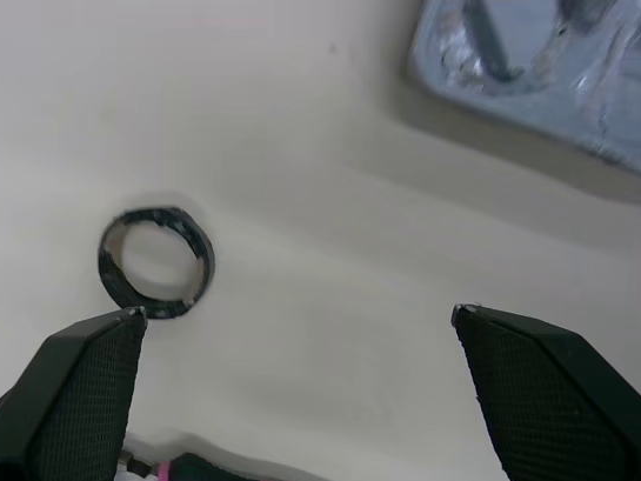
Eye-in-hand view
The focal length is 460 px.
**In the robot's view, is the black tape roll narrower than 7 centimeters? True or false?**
True.

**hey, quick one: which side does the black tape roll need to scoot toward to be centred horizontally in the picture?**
Right.

